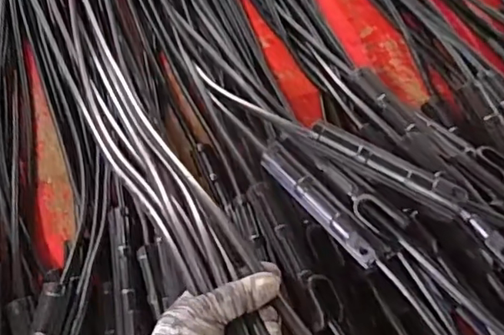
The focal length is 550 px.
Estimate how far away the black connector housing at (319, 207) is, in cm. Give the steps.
Opposite edges: (266, 149), (378, 262)
Physical span ≈ 15.7 cm
Span in pixels = √((378 − 266)² + (262 − 149)²) = 159 px
Distance from the camera = focal length × physical span ÷ span in pixels = 550 × 15.7 ÷ 159 = 54.3 cm
